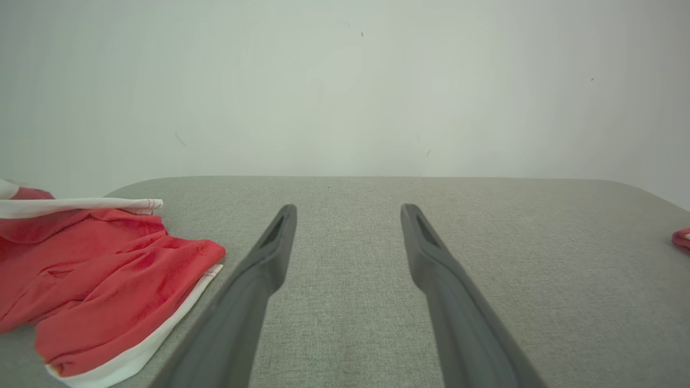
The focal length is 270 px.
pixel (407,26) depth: 50 cm
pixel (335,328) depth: 20 cm
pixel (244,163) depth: 59 cm
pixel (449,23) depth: 50 cm
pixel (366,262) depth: 25 cm
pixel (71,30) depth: 46 cm
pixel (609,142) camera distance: 63 cm
